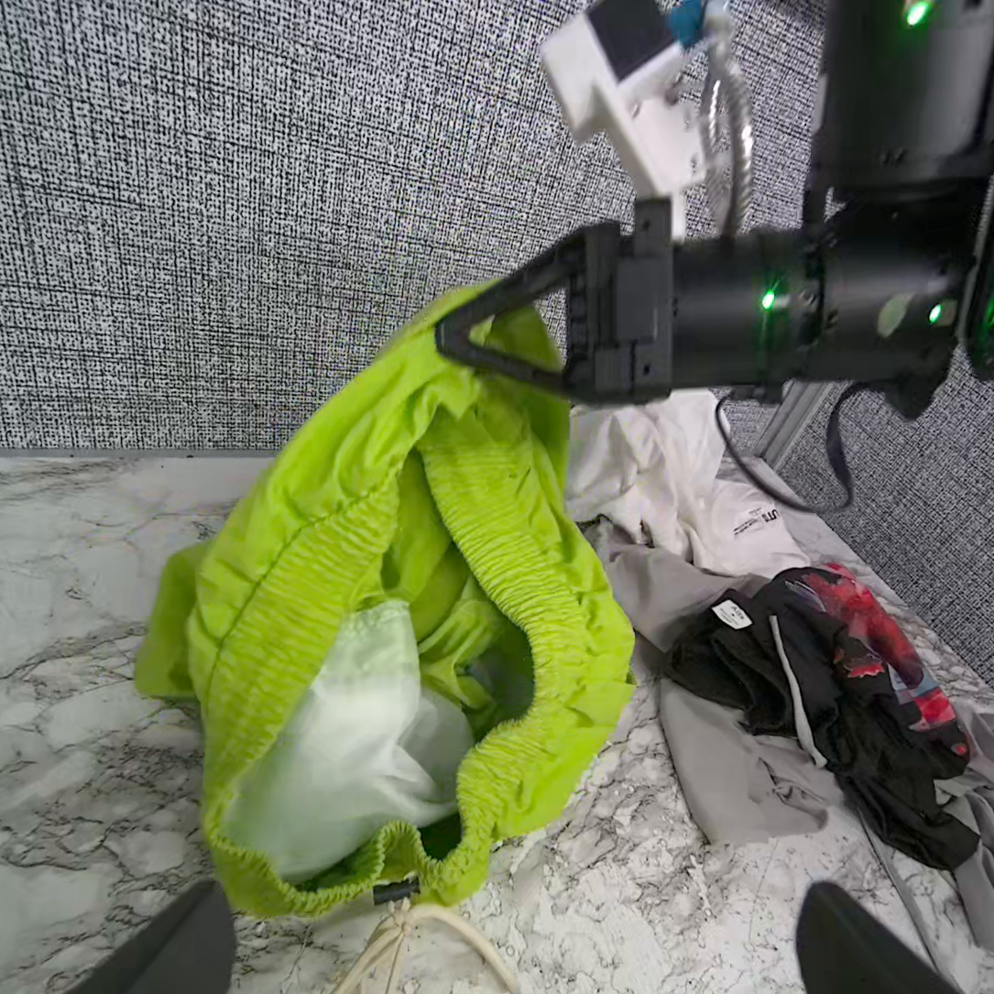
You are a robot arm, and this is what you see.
Hey, how would you shift the black garment near 888,761 so it ends up where the cloth near 454,452 is? Use the camera's left/right, up/down and forward/back.
left 12.7 in, then up 7.8 in, then back 6.8 in
Would the gripper, opening to 11 in, be too small for the cloth near 454,452? Answer yes or no.
no
